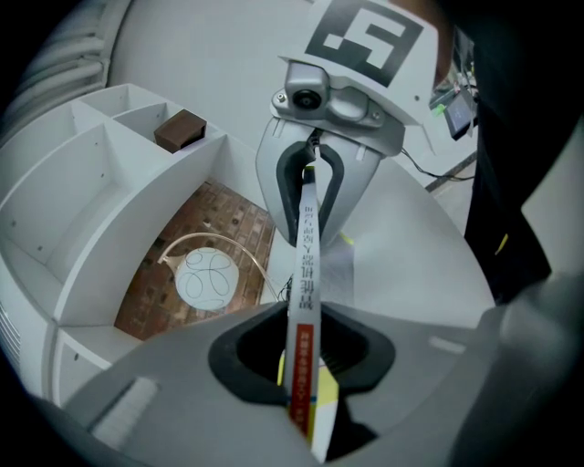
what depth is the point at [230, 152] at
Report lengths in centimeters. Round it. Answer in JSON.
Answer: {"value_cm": 51}
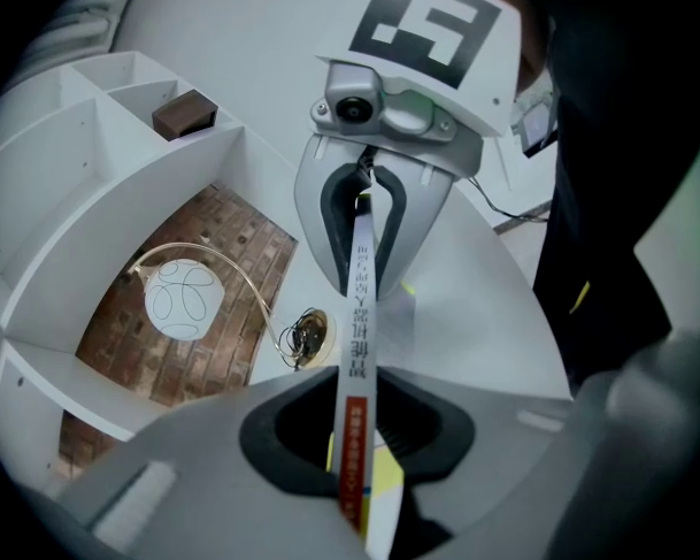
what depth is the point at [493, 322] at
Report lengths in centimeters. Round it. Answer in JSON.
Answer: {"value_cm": 19}
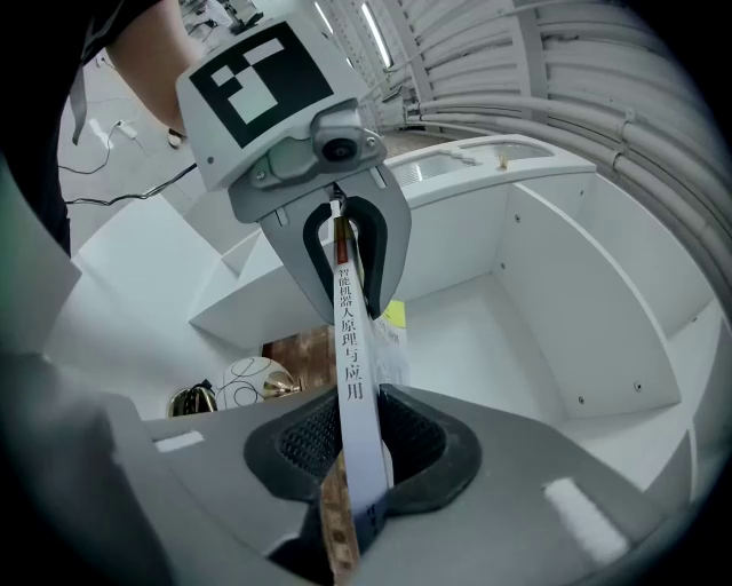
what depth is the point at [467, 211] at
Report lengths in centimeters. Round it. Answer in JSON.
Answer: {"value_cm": 26}
